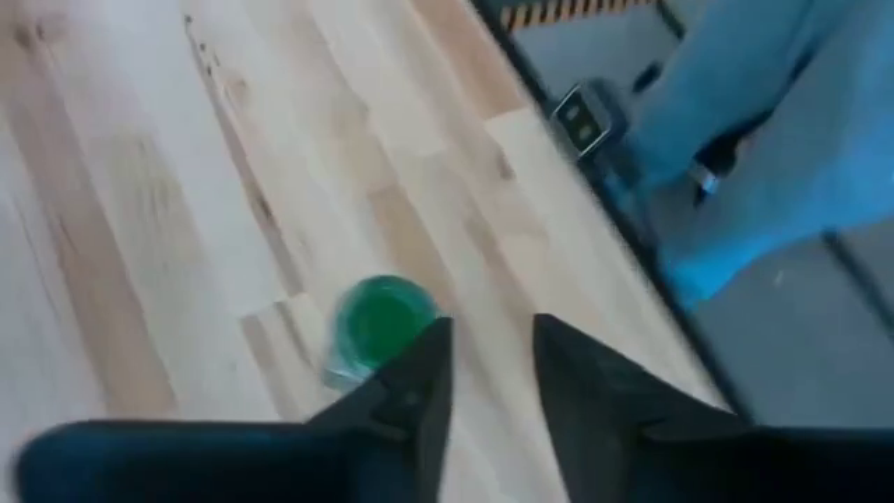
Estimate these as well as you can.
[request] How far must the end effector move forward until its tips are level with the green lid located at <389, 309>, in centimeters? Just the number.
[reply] 7.2
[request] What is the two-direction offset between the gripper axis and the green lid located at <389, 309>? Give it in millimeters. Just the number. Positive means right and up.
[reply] (-36, -30)
